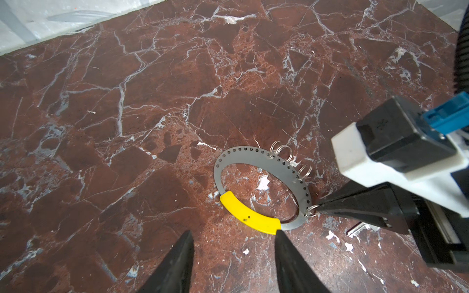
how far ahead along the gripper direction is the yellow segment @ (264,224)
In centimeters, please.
~7.7 cm
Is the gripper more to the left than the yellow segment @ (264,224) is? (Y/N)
Y
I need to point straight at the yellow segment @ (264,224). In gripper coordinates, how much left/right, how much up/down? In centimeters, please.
right: 3.9 cm / down: 8.2 cm
